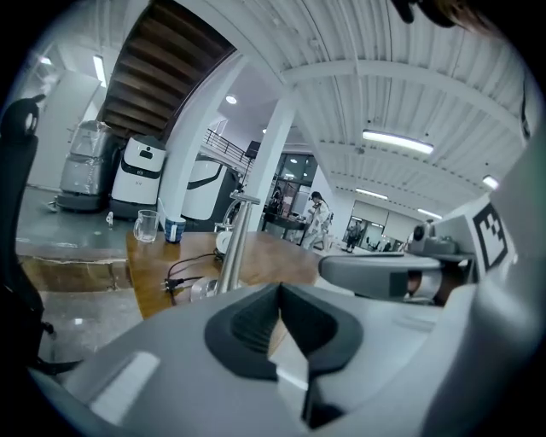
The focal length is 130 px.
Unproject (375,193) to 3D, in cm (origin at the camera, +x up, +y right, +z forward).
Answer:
(81.3, 319.9, 346.4)

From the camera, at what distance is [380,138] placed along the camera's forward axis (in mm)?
1436

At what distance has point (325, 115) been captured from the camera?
1879mm

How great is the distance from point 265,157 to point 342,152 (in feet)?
6.681

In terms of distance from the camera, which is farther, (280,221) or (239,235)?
(280,221)

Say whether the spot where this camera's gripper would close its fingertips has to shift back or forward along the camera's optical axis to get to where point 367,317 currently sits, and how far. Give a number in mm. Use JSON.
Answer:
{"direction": "back", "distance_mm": 65}

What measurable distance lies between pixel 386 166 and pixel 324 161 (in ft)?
5.427

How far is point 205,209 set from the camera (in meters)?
1.536

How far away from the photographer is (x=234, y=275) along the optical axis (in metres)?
0.240

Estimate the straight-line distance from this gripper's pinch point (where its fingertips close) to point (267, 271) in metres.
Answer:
0.398

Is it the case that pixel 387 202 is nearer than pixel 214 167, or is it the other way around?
pixel 214 167

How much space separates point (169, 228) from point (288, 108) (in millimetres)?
2039

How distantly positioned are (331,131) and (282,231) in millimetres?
2296

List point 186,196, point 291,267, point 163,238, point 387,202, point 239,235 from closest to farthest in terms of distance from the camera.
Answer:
1. point 239,235
2. point 163,238
3. point 291,267
4. point 186,196
5. point 387,202

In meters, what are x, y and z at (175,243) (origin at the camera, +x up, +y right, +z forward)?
(-0.096, -0.383, 0.414)

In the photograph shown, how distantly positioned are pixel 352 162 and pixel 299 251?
3347 mm

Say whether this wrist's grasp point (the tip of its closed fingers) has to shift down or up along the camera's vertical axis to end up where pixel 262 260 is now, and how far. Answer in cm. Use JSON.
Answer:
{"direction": "down", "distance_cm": 13.4}

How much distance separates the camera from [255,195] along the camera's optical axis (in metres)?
1.592

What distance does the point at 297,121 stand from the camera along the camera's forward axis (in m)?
2.001

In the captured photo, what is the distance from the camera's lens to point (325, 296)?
0.238 feet

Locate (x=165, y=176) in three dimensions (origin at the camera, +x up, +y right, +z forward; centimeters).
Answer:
(55.3, -142.6, 132.9)

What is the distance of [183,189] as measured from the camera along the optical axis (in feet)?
3.473

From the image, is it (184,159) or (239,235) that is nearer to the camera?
(239,235)

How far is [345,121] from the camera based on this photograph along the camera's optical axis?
1817mm

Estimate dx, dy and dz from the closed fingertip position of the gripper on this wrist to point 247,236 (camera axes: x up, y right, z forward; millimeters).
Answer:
(-68, -193, 730)

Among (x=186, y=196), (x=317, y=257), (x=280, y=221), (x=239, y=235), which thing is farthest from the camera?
(x=280, y=221)

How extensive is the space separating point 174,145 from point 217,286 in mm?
1997
